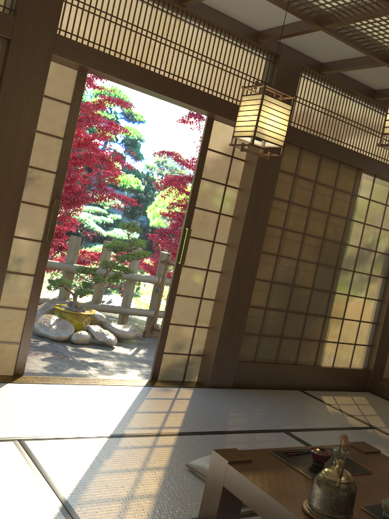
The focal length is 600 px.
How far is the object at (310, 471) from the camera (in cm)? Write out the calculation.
Edge pixels: (271, 450), (371, 473)
Actual size ~ 48.3 cm
Size in the image = sqrt((371 - 271)**2 + (473 - 450)**2) = 103 px
Distance from the camera = focal length * actual size / size in the image = 600 * 48.3 / 103 = 281.4 cm
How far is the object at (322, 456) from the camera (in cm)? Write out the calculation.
Edge pixels: (310, 452), (331, 453)
Actual size ~ 10.0 cm
Size in the image = sqrt((331 - 310)**2 + (453 - 452)**2) = 21 px
Distance from the camera = focal length * actual size / size in the image = 600 * 10.0 / 21 = 285.7 cm
